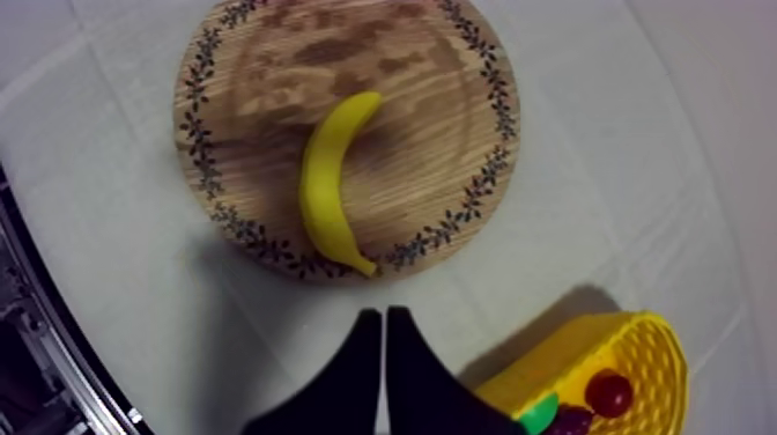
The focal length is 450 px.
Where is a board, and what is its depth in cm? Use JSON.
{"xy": [428, 105], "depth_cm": 38.5}
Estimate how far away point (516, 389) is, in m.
0.330
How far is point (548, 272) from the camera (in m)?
0.414
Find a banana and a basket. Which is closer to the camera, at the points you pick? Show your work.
Banana: at (327, 190), depth ~ 33.0 cm
Basket: at (648, 348), depth ~ 38.0 cm
Depths: 33.0 < 38.0
Answer: banana
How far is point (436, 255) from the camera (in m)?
0.373
